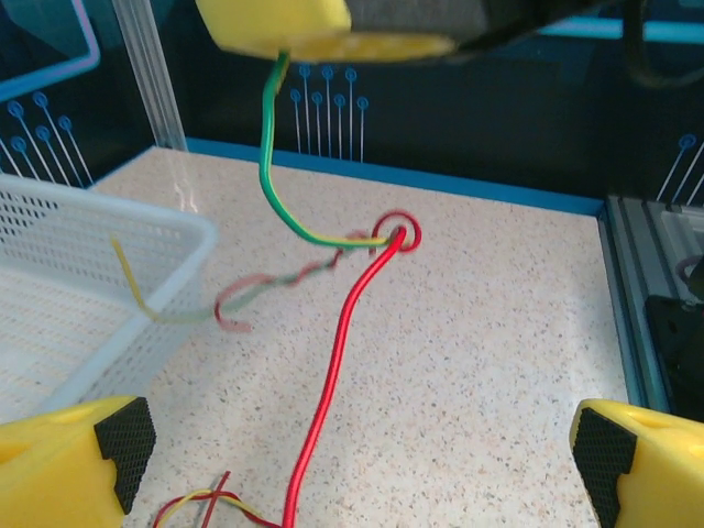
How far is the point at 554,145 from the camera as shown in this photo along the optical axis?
0.579 metres

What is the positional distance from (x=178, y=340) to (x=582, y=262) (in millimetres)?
440

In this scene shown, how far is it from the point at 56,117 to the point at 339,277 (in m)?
0.464

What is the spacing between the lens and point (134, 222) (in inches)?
15.42

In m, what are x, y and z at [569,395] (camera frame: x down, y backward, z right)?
(0.110, -0.352, 0.180)

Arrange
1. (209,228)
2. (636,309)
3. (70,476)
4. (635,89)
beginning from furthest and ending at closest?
(635,89) > (636,309) > (209,228) > (70,476)

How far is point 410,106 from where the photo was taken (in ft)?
2.011

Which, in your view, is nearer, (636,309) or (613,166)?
(636,309)

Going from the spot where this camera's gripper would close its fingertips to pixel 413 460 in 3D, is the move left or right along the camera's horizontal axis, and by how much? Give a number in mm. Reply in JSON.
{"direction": "right", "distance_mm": 44}

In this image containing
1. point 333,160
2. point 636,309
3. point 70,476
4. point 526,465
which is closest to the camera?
point 70,476

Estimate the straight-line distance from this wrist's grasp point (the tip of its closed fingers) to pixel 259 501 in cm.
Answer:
24.8

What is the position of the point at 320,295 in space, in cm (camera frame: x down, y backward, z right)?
(3.3, -44.9, -3.3)

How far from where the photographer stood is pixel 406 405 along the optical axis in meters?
0.349

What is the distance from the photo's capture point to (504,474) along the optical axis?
0.304m

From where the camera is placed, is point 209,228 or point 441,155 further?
point 441,155

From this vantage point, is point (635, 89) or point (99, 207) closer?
point (99, 207)

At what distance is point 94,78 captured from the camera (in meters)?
0.626

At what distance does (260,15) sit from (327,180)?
54.3 centimetres

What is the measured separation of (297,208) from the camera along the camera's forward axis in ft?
1.898

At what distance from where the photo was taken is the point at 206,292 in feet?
1.490

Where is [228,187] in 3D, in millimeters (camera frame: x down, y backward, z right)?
(-110, -623, -180)

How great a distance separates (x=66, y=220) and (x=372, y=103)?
423 mm

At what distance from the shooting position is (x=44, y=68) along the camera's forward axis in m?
0.558

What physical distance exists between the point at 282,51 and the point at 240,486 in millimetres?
294

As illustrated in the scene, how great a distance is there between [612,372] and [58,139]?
0.727 metres

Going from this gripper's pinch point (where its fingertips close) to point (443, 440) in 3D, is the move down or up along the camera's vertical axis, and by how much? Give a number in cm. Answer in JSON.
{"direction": "down", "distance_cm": 10.0}

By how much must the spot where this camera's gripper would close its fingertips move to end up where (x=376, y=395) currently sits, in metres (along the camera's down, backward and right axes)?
(0.075, -0.263, 0.019)
